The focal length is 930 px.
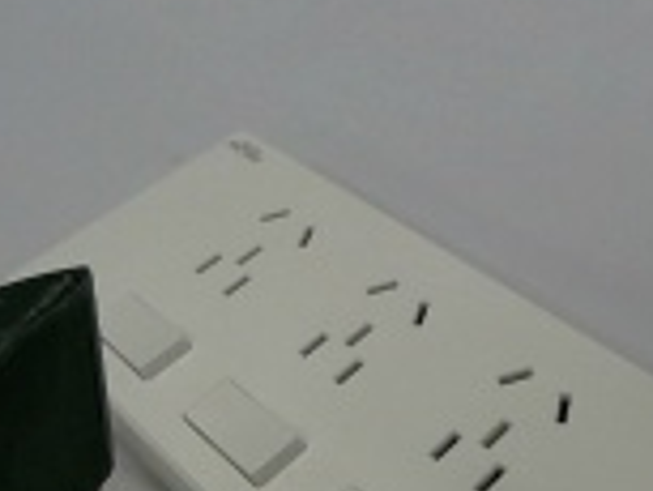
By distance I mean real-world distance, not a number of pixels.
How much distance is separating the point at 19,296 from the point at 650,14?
0.308 meters

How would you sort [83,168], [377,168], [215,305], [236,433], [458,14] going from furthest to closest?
[458,14] → [83,168] → [377,168] → [215,305] → [236,433]

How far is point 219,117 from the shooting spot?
345 millimetres

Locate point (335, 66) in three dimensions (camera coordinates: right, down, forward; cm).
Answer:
(0.4, -6.8, 35.4)

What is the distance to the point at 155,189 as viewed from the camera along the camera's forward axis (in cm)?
27.8

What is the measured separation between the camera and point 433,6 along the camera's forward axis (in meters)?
0.374

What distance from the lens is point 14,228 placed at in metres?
0.318

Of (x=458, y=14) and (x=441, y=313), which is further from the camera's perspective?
(x=458, y=14)

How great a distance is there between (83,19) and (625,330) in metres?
0.284

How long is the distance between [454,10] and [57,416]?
310 mm

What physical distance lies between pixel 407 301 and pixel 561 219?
0.233 feet

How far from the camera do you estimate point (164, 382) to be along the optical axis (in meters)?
0.224

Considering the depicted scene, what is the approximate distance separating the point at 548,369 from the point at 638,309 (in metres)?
0.053

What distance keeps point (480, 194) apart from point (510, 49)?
8.2cm

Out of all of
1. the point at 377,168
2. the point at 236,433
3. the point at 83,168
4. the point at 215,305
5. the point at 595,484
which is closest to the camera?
the point at 595,484

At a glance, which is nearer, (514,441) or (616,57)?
(514,441)

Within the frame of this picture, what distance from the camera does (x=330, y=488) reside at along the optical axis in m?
0.193

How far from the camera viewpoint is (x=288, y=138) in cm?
32.7

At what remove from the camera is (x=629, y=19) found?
34.1cm

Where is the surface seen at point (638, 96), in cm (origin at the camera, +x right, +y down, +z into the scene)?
(10.7, -5.1, 30.7)

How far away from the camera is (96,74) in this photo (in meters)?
0.382

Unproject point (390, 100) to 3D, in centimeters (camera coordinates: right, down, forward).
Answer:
(2.4, -5.2, 33.2)

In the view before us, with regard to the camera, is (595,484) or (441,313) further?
(441,313)
